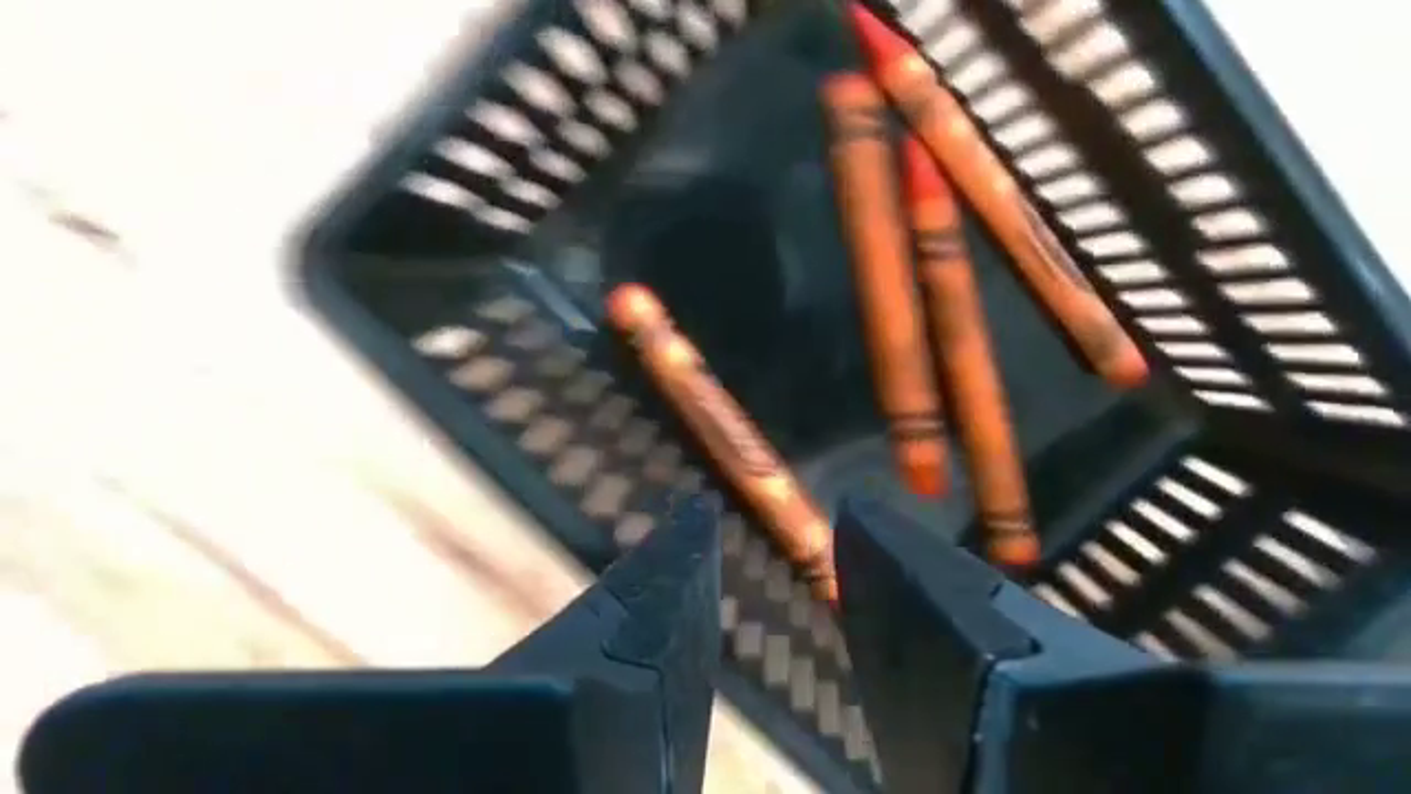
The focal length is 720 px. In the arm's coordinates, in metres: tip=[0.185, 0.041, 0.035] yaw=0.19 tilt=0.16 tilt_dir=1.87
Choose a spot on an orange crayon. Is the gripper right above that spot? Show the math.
Orange crayon: pixel (706, 431)
Going straight down, the gripper lands at: (774, 447)
Error right in the picture ~ -0.014 m
Error up in the picture ~ 0.005 m
Picture right, in the arm's axes = (cos(yaw), sin(yaw)) = (cos(0.19), sin(0.19)) = (0.982, 0.189)
Picture up, in the arm's axes = (-sin(yaw), cos(yaw)) = (-0.189, 0.982)
Move = error right * picture right + error up * picture up = -0.014 * (0.982, 0.189) + 0.005 * (-0.189, 0.982) = (-0.015, 0.002) m
Target = tip + move = (0.185, 0.041) + (-0.015, 0.002) = (0.170, 0.043) m
Length of the move = sqrt((-0.015)**2 + 0.002**2) = 0.015 m
Lined up (within 0.02 m)? 0.015 < 0.02, so yes
